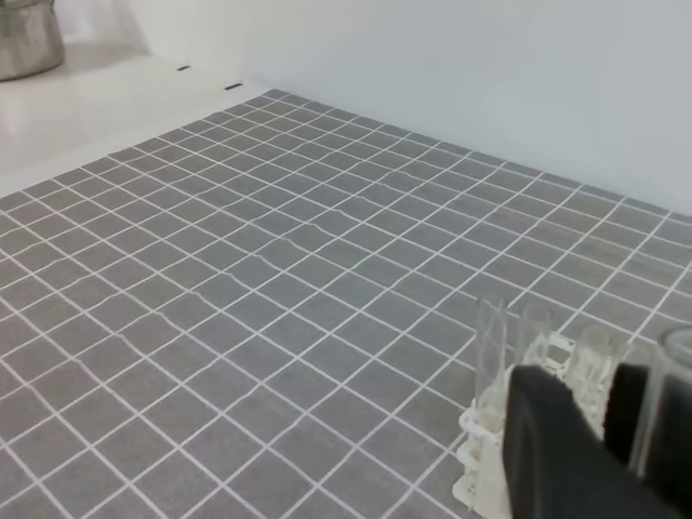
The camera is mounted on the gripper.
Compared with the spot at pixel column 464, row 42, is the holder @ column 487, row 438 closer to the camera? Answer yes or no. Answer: yes
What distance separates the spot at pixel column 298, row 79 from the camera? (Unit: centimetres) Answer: 96.8 cm
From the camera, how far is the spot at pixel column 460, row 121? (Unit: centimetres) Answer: 81.2 cm
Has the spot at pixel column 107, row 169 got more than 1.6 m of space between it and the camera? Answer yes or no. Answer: no
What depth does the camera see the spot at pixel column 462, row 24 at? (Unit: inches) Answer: 29.5 in
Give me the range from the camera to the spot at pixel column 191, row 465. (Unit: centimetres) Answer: 43.2 cm
